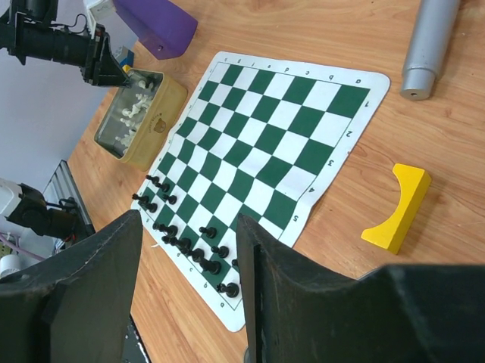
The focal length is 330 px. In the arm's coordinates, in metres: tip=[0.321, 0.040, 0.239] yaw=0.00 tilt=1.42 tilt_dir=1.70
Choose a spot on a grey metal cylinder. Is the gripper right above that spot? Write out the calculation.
Grey metal cylinder: at (425, 58)
Going straight down, the gripper lands at: (356, 287)
Error right in the image ≈ 0.116 m
Error up in the image ≈ 0.189 m
Image right, in the arm's axes = (cos(yaw), sin(yaw)) = (cos(0.00), sin(0.00)) = (1.000, 0.000)
Image up, in the arm's axes = (-sin(yaw), cos(yaw)) = (0.000, 1.000)
Move = error right × image right + error up × image up = 0.116 × (1.000, 0.000) + 0.189 × (0.000, 1.000) = (0.116, 0.189) m
New position = tip + move = (0.321, 0.040) + (0.116, 0.189) = (0.437, 0.229) m
Length of the move = √(0.116² + 0.189²) = 0.222 m
Lined up (within 0.02 m)? 0.222 ≥ 0.02, so no
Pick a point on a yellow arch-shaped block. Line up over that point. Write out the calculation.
Yellow arch-shaped block: at (387, 234)
Going straight down, the gripper lands at: (356, 287)
Error right in the image ≈ 0.042 m
Error up in the image ≈ 0.036 m
Image right, in the arm's axes = (cos(yaw), sin(yaw)) = (cos(0.00), sin(0.00)) = (1.000, 0.000)
Image up, in the arm's axes = (-sin(yaw), cos(yaw)) = (0.000, 1.000)
Move = error right × image right + error up × image up = 0.042 × (1.000, 0.000) + 0.036 × (0.000, 1.000) = (0.042, 0.036) m
New position = tip + move = (0.321, 0.040) + (0.042, 0.036) = (0.363, 0.076) m
Length of the move = √(0.042² + 0.036²) = 0.055 m
Lined up before the move (within 0.02 m)? 0.055 ≥ 0.02, so no
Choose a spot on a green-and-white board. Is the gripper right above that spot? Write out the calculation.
Green-and-white board: at (267, 130)
Going straight down, the gripper lands at: (356, 287)
Error right in the image ≈ -0.071 m
Error up in the image ≈ 0.217 m
Image right, in the arm's axes = (cos(yaw), sin(yaw)) = (cos(0.00), sin(0.00)) = (1.000, 0.000)
Image up, in the arm's axes = (-sin(yaw), cos(yaw)) = (0.000, 1.000)
Move = error right × image right + error up × image up = -0.071 × (1.000, 0.000) + 0.217 × (0.000, 1.000) = (-0.071, 0.217) m
New position = tip + move = (0.321, 0.040) + (-0.071, 0.217) = (0.250, 0.257) m
Length of the move = √((-0.071)² + 0.217²) = 0.228 m
Lined up (within 0.02 m)? 0.228 ≥ 0.02, so no
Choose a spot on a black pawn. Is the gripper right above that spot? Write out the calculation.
Black pawn: at (218, 249)
Going straight down, the gripper lands at: (356, 287)
Error right in the image ≈ -0.156 m
Error up in the image ≈ 0.066 m
Image right, in the arm's axes = (cos(yaw), sin(yaw)) = (cos(0.00), sin(0.00)) = (1.000, 0.000)
Image up, in the arm's axes = (-sin(yaw), cos(yaw)) = (0.000, 1.000)
Move = error right × image right + error up × image up = -0.156 × (1.000, 0.000) + 0.066 × (0.000, 1.000) = (-0.156, 0.066) m
New position = tip + move = (0.321, 0.040) + (-0.156, 0.066) = (0.165, 0.106) m
Length of the move = √((-0.156)² + 0.066²) = 0.169 m
Lined up (within 0.02 m)? 0.169 ≥ 0.02, so no
